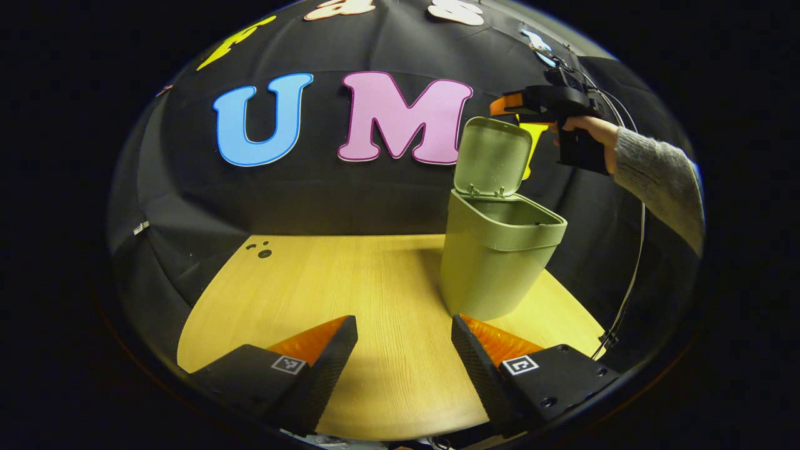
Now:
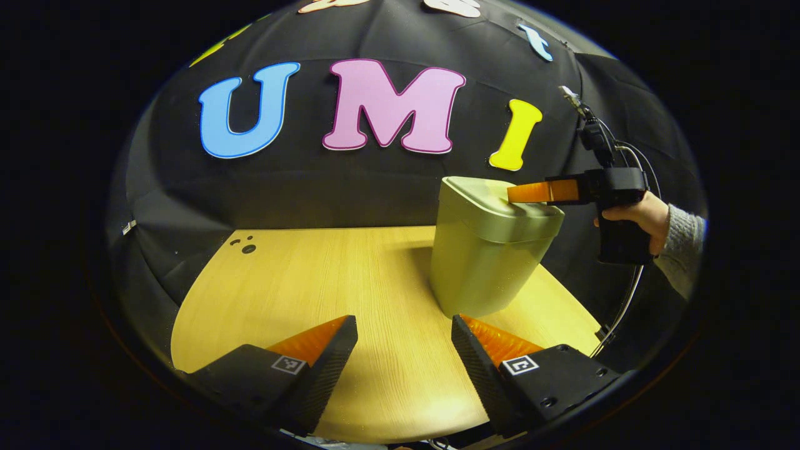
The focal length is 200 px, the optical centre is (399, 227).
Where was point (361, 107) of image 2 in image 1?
[374, 120]
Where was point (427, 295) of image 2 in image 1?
[436, 301]
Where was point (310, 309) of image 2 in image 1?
[323, 312]
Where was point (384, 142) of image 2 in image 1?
[396, 154]
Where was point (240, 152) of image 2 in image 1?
[258, 161]
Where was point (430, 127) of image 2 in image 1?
[440, 139]
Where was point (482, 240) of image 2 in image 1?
[487, 248]
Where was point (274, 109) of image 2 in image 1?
[290, 120]
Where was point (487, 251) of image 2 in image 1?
[492, 258]
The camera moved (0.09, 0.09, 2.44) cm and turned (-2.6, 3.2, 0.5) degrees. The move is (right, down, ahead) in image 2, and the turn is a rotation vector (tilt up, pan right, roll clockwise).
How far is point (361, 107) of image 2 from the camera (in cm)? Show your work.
Same point in image 1: (374, 120)
Lens distortion: too large to triangulate
Depth by eye ≈ 39.9 cm
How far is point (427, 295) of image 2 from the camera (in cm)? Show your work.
Same point in image 1: (436, 301)
Lens distortion: too large to triangulate
Depth by eye ≈ 41.9 cm
